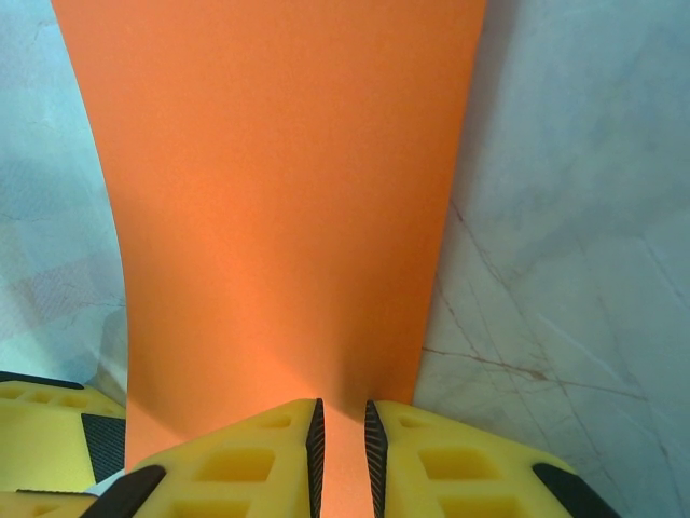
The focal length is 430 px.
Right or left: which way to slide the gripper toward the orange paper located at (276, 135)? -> Left, as far as I can tell.
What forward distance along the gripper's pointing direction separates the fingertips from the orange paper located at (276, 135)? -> Around 1.5 cm to go.
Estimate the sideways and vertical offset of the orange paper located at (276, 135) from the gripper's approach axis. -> The gripper should go 1.4 cm left and 5.8 cm up.
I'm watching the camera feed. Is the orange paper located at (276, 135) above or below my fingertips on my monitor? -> In the photo, the orange paper located at (276, 135) is above the fingertips.
